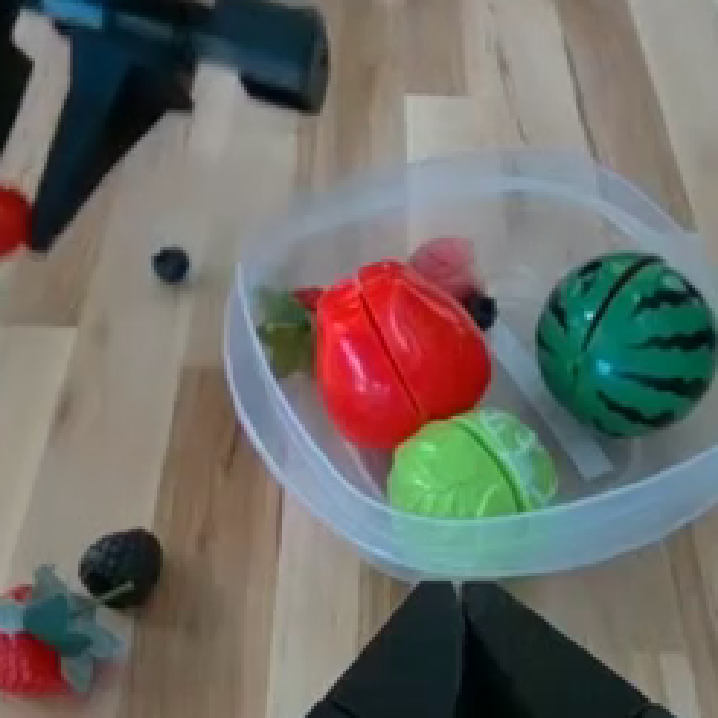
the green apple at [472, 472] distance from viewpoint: 283 mm.
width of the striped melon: 61 mm.
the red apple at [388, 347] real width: 55 mm.
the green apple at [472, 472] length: 50 mm.
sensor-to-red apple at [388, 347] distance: 304 mm.
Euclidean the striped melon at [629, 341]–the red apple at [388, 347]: 77 mm.
